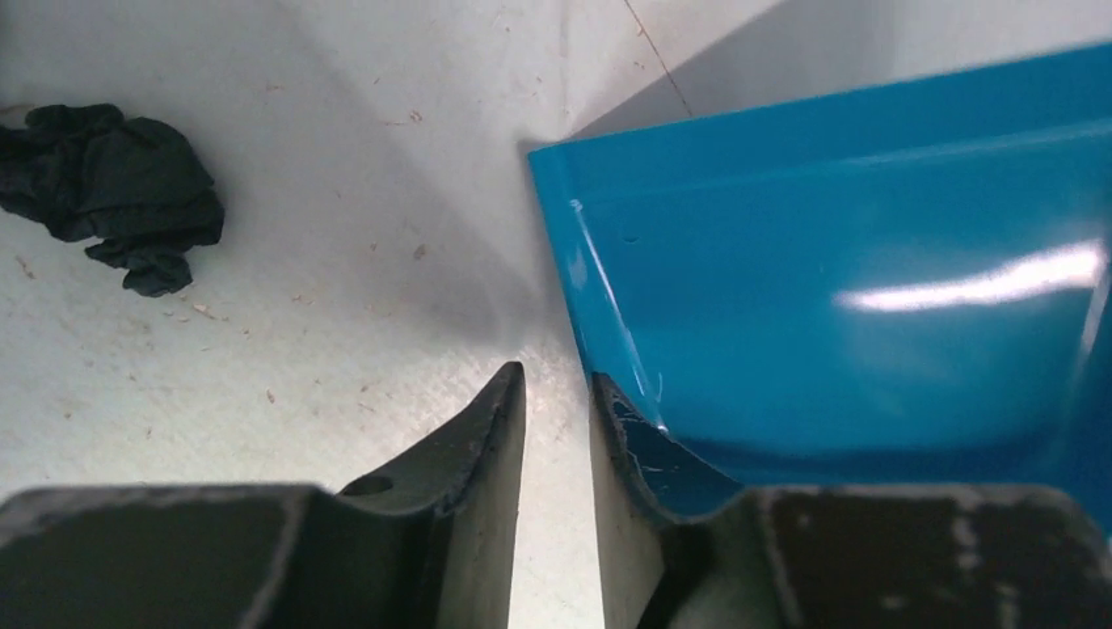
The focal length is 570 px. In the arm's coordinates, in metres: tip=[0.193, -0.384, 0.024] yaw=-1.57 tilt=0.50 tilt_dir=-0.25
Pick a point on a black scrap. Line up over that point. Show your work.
Black scrap: at (105, 177)
Where the gripper would land: (547, 360)
Offset right in the picture ≈ -0.095 m
Offset up in the picture ≈ 0.056 m
Picture right, in the arm's axes = (cos(yaw), sin(yaw)) = (cos(-1.57), sin(-1.57)) = (0.001, -1.000)
Picture up, in the arm's axes = (-sin(yaw), cos(yaw)) = (1.000, 0.001)
Move = offset right × picture right + offset up × picture up = -0.095 × (0.001, -1.000) + 0.056 × (1.000, 0.001) = (0.056, 0.095) m
Target = tip + move = (0.193, -0.384) + (0.056, 0.095) = (0.249, -0.289) m
Distance to move = √(0.056² + 0.095²) = 0.110 m
Already lined up (within 0.02 m)? 0.110 ≥ 0.02, so no
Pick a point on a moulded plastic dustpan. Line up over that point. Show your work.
Moulded plastic dustpan: at (832, 252)
Where the gripper would land: (547, 360)
Offset right in the picture ≈ 0.075 m
Offset up in the picture ≈ 0.033 m
Picture right, in the arm's axes = (cos(yaw), sin(yaw)) = (cos(-1.57), sin(-1.57)) = (0.001, -1.000)
Picture up, in the arm's axes = (-sin(yaw), cos(yaw)) = (1.000, 0.001)
Move = offset right × picture right + offset up × picture up = 0.075 × (0.001, -1.000) + 0.033 × (1.000, 0.001) = (0.033, -0.075) m
Target = tip + move = (0.193, -0.384) + (0.033, -0.075) = (0.226, -0.459) m
Distance to move = √(0.033² + (-0.075)²) = 0.082 m
Already lined up (within 0.02 m)? 0.082 ≥ 0.02, so no
